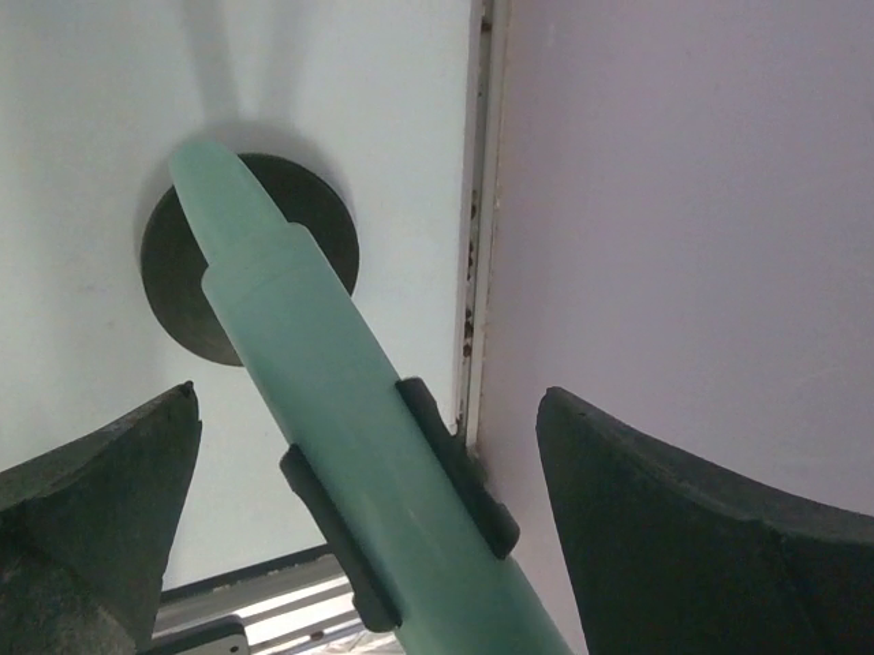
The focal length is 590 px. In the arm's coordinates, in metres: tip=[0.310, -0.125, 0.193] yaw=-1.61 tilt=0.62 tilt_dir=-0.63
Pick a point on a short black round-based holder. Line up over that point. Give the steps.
Short black round-based holder: at (174, 265)
Going straight down, the gripper lands at: (367, 394)
Gap right in the picture: about -0.035 m
Gap up in the picture: about -0.011 m, ignoring height (the point only appears above the landing spot because of the viewpoint)
Picture right, in the arm's axes = (cos(yaw), sin(yaw)) = (cos(-1.61), sin(-1.61)) = (-0.039, -0.999)
Picture up, in the arm's axes = (-sin(yaw), cos(yaw)) = (0.999, -0.039)
Move = gap right * picture right + gap up * picture up = -0.035 * (-0.039, -0.999) + (-0.011) * (0.999, -0.039) = (-0.010, 0.035) m
Target = tip + move = (0.310, -0.125) + (-0.010, 0.035) = (0.300, -0.090) m
Length of the move = sqrt((-0.010)^2 + 0.035^2) = 0.036 m
Lined up before the move (within 0.02 m)? 0.036 >= 0.02, so no
